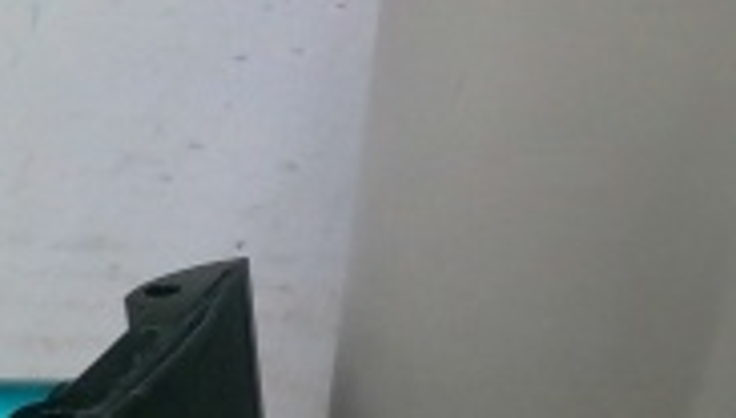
1. Is the surface at 553,251 located more distant from the camera compared to the surface at 110,70?
No.
2. What's the depth to the cup at pixel 589,227, in cm? Roughly is fine. Reply in plain English.
In this image, the depth of the cup at pixel 589,227 is roughly 8 centimetres.
3. From this vantage point, how far off is the surface at 158,311, in cm? Roughly is fine. Reply in plain English.
Measured from the camera, the surface at 158,311 is 10 centimetres away.
